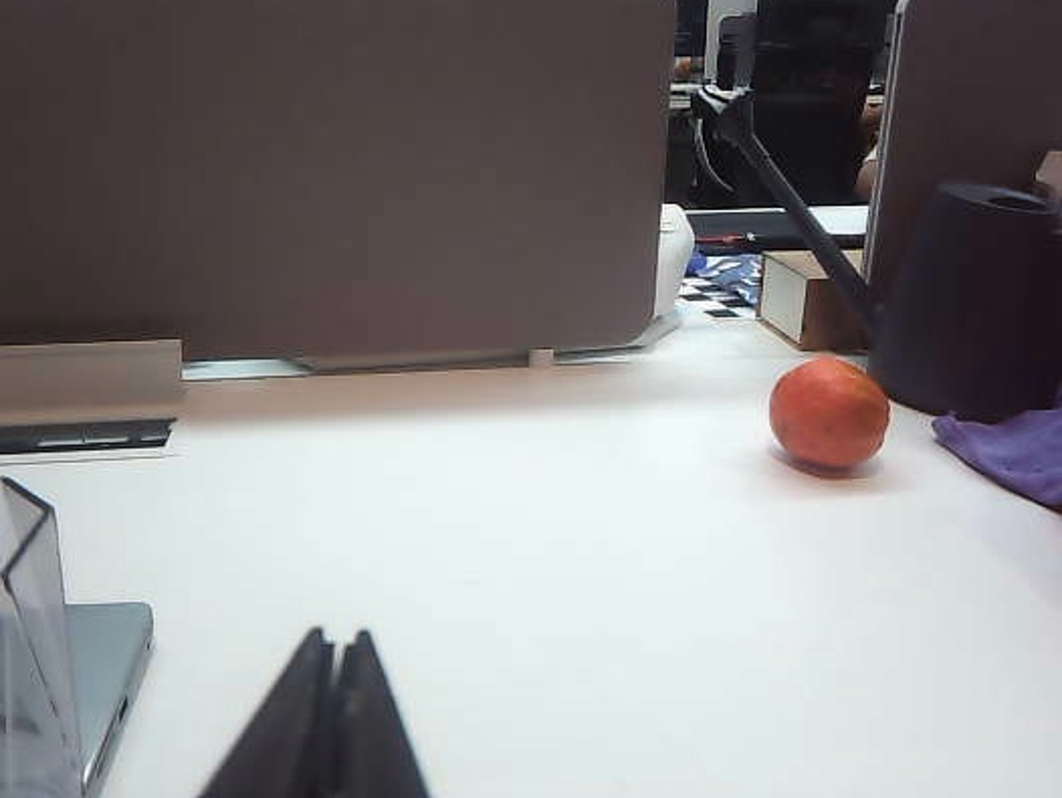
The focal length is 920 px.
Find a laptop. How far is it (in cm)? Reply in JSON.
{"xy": [110, 649], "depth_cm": 43.2}
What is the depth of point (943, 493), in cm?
61.5
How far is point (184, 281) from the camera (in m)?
0.78
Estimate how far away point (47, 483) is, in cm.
63.6
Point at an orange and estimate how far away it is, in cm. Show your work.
Location: (826, 413)
Edge pixels: (786, 456), (867, 375)
Span in the image = √((867 - 786)² + (456 - 375)²) = 115 px
True span ≈ 7.8 cm
Depth = focal length · true span / span in the image = 920 · 7.8 / 115 = 62.4 cm
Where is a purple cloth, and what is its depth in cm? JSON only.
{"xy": [1010, 445], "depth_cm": 65.7}
